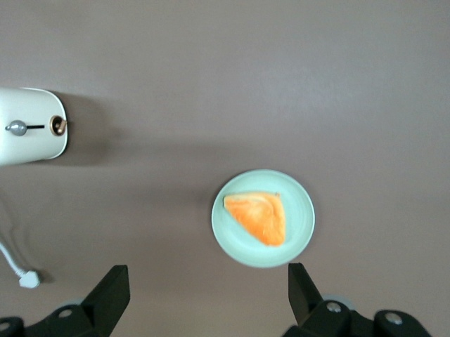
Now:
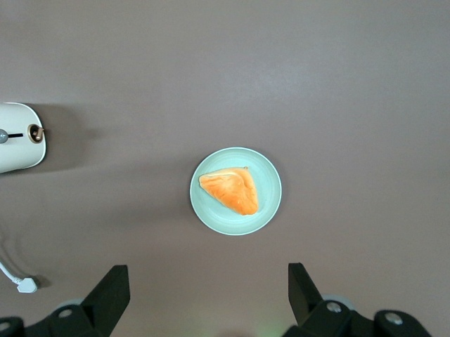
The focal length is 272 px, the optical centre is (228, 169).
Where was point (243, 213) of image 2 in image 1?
[267, 244]
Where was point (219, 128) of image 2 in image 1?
[255, 146]
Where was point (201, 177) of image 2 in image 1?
[226, 198]
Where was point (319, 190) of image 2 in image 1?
[356, 231]
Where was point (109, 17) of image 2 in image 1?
[152, 9]
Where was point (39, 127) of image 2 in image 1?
[63, 119]
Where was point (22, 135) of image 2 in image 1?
[44, 126]
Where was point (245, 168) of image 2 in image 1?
[277, 194]
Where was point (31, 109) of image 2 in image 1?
[58, 99]
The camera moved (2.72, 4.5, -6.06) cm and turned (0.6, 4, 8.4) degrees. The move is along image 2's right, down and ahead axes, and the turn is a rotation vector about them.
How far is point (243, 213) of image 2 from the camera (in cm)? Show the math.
Same point in image 1: (267, 244)
Lens distortion: small
Corrected for the turn = (267, 244) rotated by (-0.6, -4, -8.4) degrees = (259, 241)
Parallax in y = 241 − 213 = 28 px
Pixels from centre = 241 − 169 = 72 px
Depth = (focal length × move down − pixels from centre × move ahead) / parallax = (272 × 4.5 − 72 × (-6.06)) / 28 = (1224 − (-436.32)) / 28 = 1660.32 / 28 = 59.3 cm
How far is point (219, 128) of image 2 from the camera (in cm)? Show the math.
Same point in image 1: (255, 146)
Lens distortion: small
Corrected for the turn = (255, 146) rotated by (-0.6, -4, -8.4) degrees = (233, 147)
Parallax in y = 147 − 128 = 19 px
Pixels from centre = 147 − 169 = -22 px
Depth = (focal length × move down − pixels from centre × move ahead) / parallax = (272 × 4.5 − (-22) × (-6.06)) / 19 = (1224 − 133.32) / 19 = 1090.68 / 19 = 57.4 cm
